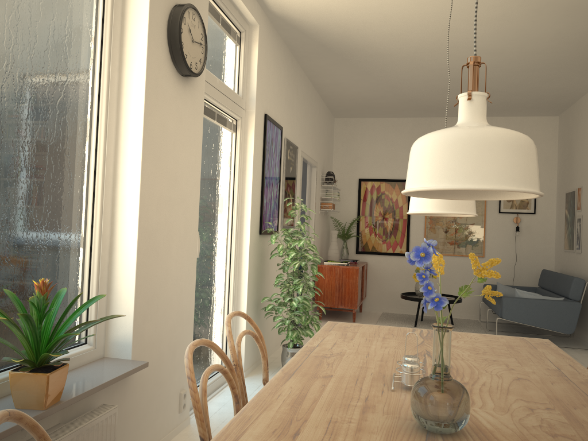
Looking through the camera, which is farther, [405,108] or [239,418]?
[405,108]

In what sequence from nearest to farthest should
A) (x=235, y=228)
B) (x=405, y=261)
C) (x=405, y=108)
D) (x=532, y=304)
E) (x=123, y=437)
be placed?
(x=123, y=437) < (x=235, y=228) < (x=532, y=304) < (x=405, y=108) < (x=405, y=261)

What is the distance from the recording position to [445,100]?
6552mm

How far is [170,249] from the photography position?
105 inches

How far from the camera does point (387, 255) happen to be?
7.57 m

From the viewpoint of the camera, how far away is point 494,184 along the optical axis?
77 centimetres

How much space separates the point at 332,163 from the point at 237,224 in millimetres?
4065

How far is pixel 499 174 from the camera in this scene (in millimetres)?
768

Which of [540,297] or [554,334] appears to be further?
[554,334]

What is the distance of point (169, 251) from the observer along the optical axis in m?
2.65

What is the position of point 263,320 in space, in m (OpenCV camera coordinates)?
(-0.26, 0.89, 4.39)

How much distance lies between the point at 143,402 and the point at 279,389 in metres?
1.45

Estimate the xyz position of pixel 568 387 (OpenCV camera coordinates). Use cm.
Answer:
(74, 46, 137)

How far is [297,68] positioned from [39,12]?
3.59 meters

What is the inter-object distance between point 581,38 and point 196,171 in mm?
3574

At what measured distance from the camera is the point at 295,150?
17.3ft

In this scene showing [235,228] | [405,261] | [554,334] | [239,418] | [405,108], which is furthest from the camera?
[405,261]

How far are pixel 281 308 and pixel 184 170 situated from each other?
1.67m

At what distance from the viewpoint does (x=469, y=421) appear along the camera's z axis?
1090 mm

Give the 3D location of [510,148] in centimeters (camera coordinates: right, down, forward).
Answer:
(33, -10, 78)

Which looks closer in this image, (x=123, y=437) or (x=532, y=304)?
(x=123, y=437)

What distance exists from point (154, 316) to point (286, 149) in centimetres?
269

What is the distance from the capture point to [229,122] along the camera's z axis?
377cm
